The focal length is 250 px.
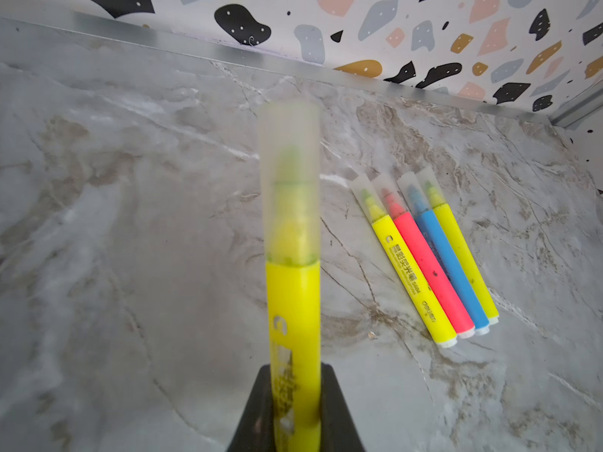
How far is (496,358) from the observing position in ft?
0.666

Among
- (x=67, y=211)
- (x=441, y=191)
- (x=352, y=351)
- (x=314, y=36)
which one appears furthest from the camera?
(x=314, y=36)

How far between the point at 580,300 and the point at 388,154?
26.4cm

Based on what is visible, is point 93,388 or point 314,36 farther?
point 314,36

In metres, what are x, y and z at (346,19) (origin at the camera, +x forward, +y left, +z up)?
(0.250, -0.042, 0.183)

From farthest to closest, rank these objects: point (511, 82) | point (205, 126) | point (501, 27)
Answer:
1. point (511, 82)
2. point (501, 27)
3. point (205, 126)

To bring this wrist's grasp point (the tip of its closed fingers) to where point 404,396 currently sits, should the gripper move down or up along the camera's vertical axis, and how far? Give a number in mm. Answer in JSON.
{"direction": "down", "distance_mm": 50}

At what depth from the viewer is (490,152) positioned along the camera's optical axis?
31.4cm

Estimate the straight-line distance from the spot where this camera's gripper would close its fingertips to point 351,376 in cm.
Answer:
7.8

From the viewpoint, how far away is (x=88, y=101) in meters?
0.158

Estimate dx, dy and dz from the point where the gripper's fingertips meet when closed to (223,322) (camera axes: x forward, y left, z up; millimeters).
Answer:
(49, 43, 4)

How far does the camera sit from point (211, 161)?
174 mm

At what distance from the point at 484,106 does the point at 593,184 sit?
209 mm

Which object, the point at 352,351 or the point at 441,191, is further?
the point at 441,191

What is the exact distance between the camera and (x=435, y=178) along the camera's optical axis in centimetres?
23.4

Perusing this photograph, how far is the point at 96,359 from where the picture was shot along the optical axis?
115 millimetres

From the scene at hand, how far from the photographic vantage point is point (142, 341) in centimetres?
12.4

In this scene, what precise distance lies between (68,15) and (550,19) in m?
0.465

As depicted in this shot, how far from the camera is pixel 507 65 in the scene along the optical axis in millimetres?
343

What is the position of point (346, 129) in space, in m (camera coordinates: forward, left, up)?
(0.235, -0.041, 0.081)

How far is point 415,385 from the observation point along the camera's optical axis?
16.9 cm

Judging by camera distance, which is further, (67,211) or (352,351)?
(352,351)

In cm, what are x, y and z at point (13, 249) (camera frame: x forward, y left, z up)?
(11.9, 13.6, -1.0)

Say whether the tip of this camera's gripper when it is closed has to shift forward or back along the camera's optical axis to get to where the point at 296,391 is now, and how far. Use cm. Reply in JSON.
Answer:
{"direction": "back", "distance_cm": 2.7}

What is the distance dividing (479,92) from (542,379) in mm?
346

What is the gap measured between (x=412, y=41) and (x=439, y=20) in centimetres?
2.7

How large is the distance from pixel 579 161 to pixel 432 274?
41.8 centimetres
